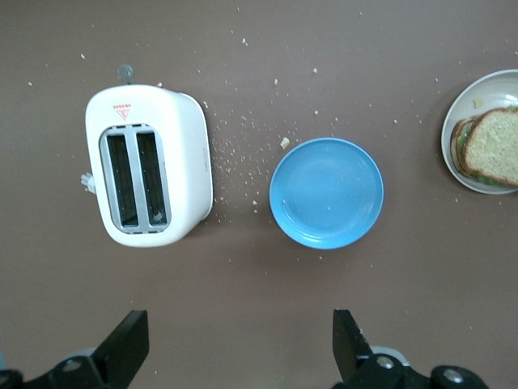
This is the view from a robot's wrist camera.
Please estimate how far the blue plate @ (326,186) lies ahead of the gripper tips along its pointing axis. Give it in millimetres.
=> 407 millimetres.
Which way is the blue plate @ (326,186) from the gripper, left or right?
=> Right.
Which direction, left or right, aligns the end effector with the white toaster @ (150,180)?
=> Left.
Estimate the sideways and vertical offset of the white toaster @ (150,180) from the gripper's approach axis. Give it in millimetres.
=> Left: 149 millimetres and up: 62 millimetres.
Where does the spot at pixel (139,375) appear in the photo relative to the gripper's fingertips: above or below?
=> Below.
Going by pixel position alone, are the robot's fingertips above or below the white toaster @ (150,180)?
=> Below.
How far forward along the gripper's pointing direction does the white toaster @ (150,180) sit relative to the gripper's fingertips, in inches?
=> 11.3 inches.
